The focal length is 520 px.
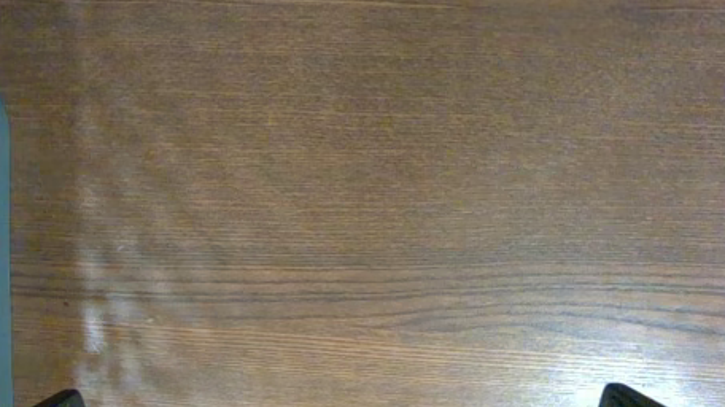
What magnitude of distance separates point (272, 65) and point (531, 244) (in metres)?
0.17

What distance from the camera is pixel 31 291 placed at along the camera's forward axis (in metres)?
0.30

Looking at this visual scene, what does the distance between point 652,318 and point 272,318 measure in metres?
0.21

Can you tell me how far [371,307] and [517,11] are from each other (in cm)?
17.1

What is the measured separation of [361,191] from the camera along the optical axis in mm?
280

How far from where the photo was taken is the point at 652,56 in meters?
0.26

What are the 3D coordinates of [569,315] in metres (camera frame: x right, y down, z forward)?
(0.113, 0.062, 0.282)

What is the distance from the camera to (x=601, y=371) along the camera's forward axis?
11.22 inches

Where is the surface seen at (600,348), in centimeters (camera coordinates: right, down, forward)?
(13.1, 8.0, 28.3)

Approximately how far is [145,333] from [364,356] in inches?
5.12

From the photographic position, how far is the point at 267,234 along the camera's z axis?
0.28 meters

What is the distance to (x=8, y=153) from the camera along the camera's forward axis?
11.24 inches

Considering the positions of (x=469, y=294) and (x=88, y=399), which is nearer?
(x=469, y=294)

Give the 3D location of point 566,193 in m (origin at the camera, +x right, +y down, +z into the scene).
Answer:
(0.107, -0.005, 0.274)

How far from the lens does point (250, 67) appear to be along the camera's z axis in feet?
0.90

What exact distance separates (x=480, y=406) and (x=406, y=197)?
5.03 inches

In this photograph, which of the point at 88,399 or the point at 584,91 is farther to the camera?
the point at 88,399

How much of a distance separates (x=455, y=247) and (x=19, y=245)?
0.25m

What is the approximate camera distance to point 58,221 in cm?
29.1

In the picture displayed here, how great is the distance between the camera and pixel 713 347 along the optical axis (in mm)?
280
